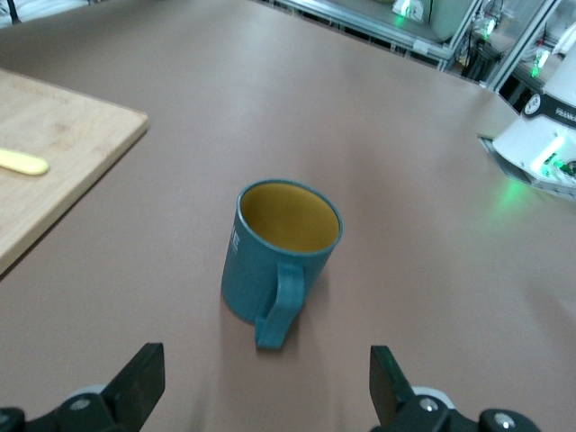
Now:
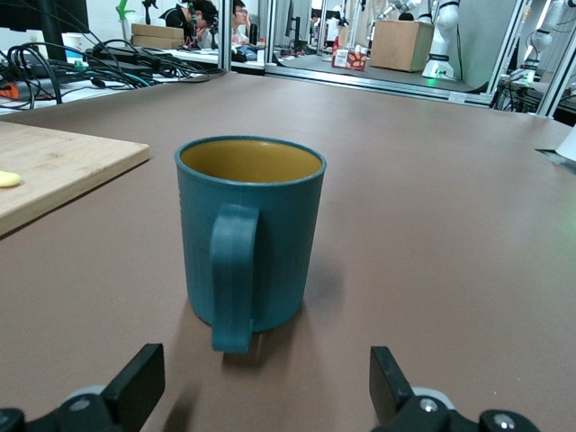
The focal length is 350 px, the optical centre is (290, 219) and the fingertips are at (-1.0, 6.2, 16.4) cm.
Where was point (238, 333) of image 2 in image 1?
[276, 338]
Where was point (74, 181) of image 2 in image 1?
[95, 167]
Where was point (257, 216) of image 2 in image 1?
[303, 273]
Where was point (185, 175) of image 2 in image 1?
[249, 236]
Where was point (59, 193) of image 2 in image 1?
[86, 182]
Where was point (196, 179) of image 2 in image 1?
[259, 244]
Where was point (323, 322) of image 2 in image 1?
[318, 316]
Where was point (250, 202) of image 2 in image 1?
[297, 261]
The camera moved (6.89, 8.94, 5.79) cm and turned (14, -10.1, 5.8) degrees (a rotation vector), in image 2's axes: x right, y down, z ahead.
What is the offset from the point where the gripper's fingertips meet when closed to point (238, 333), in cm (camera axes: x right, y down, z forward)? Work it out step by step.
Match in image 1: (276, 338)
Lens distortion: small
With the camera's turn undone = (276, 338) rotated by (-14, 10.1, -5.8) degrees = (359, 444)
Disparity in x = 359 - 238 = 121 px
Pixels from centre = 359 - 290 = 69 px
Depth = (focal length * move right - pixels from centre * move ahead) / disparity = (350 * 6.89 - 69 * 5.79) / 121 = (2411.5 - 399.51) / 121 = 2011.99 / 121 = 16.6 cm
Right of the camera = (x - centre x) * depth / focal length = (238 - 290) * 16.6 / 350 = -2.5 cm
Down from the camera = (y - centre y) * depth / focal length = (333 - 219) * 16.6 / 350 = 5.4 cm
Offset = (right, down, depth) - fingertips = (-2.5, 5.4, 16.6) - (-1.0, 6.2, 16.4) = (-1.5, -0.8, 0.2) cm
Is that point where the fingertips would close? yes
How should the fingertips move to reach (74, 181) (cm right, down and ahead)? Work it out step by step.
Match in image 1: (95, 167)
Lens distortion: small
With the camera's turn undone = (95, 167) rotated by (-14, 10.1, -5.8) degrees = (170, 269)
Disparity in x = 170 - 74 = 96 px
Pixels from centre = 170 - 290 = -120 px
Depth = (focal length * move right - pixels from centre * move ahead) / disparity = (350 * 6.89 - (-120) * 5.79) / 96 = (2411.5 - (-694.8)) / 96 = 3106.3 / 96 = 32.4 cm
Right of the camera: about -20.3 cm
Down from the camera: about -3.6 cm
Offset = (right, down, depth) - fingertips = (-20.3, -3.6, 32.4) - (-1.0, 6.2, 16.4) = (-19.3, -9.8, 16.0) cm
Is that point where the fingertips would close? no
